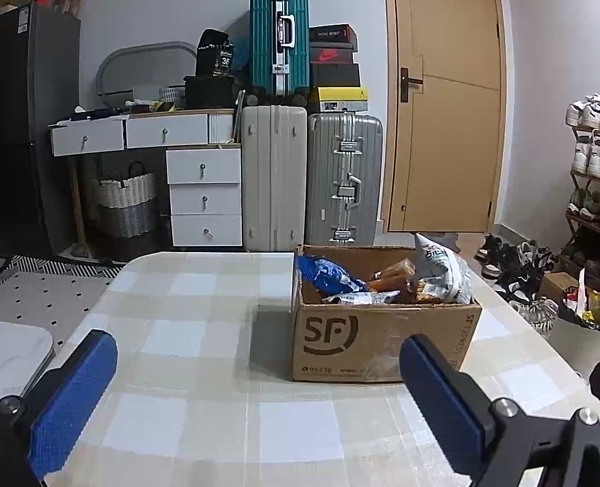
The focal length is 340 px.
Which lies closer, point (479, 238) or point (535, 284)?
point (535, 284)

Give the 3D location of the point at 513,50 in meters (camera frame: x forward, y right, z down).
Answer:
(1.976, 1.759, -1.492)

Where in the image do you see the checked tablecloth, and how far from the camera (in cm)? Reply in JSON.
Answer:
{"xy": [211, 440], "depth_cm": 28.3}

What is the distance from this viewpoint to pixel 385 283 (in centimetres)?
41.9

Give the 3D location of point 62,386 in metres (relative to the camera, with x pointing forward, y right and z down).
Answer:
(0.067, -0.061, 0.039)

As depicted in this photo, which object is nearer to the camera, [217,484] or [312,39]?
[217,484]

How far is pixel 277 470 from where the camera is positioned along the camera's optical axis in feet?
0.846

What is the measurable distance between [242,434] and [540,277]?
1.734m

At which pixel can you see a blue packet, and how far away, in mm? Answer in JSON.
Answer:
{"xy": [330, 272], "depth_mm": 395}

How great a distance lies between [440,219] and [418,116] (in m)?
0.777

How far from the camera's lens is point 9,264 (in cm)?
158.0

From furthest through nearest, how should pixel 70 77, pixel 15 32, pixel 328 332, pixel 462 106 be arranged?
pixel 462 106
pixel 70 77
pixel 15 32
pixel 328 332

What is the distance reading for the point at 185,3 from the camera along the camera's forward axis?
1683 millimetres

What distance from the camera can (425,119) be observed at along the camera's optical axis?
6.972 ft

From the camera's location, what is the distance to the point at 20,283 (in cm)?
140.3

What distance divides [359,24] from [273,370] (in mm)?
2186

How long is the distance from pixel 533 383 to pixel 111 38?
2571 millimetres

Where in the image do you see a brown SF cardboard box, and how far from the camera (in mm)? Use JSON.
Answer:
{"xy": [383, 338], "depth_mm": 343}

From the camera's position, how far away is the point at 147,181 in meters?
1.663

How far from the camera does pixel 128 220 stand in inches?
65.08
